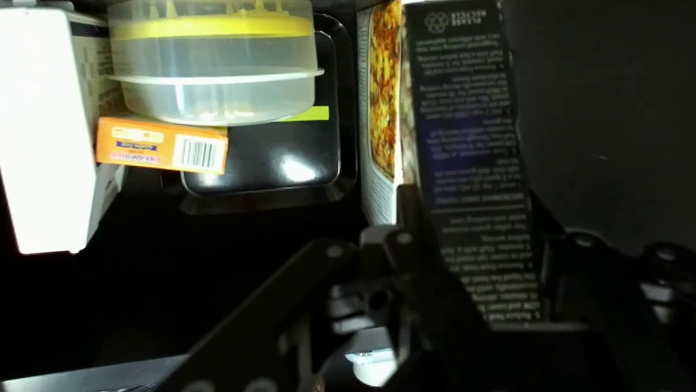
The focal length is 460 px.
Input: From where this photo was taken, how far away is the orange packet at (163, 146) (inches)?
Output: 15.8
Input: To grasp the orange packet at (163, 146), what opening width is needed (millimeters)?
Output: 40
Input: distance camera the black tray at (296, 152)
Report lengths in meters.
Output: 0.644
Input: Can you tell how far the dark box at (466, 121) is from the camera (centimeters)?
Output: 14.3
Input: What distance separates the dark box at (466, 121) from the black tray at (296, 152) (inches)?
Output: 20.6
